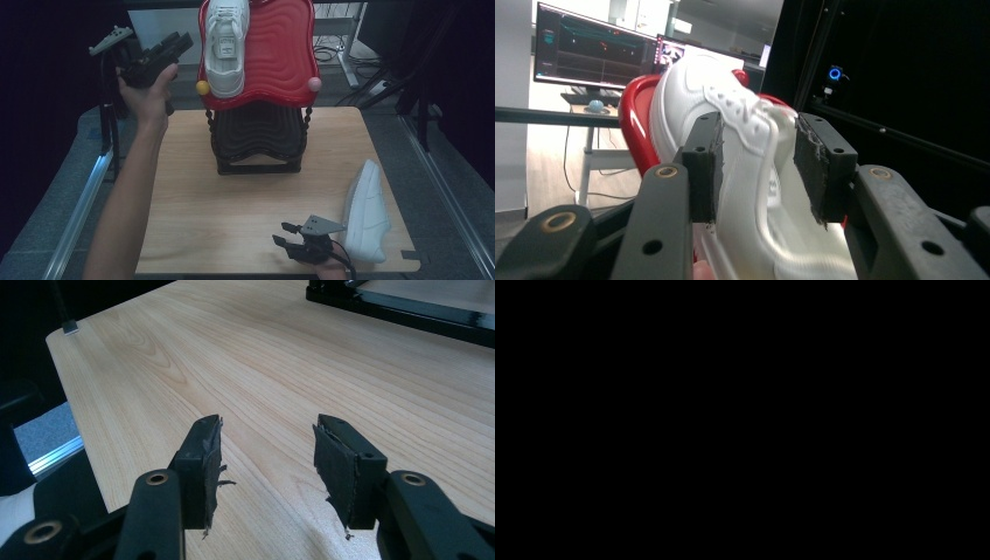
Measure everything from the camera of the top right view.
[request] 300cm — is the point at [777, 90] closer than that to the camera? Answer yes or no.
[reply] Yes
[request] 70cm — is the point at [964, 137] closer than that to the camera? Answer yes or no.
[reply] No
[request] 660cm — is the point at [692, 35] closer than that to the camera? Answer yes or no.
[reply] Yes
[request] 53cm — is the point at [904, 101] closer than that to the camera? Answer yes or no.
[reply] No
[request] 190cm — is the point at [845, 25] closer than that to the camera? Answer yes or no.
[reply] Yes
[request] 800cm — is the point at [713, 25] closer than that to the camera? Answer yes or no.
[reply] Yes
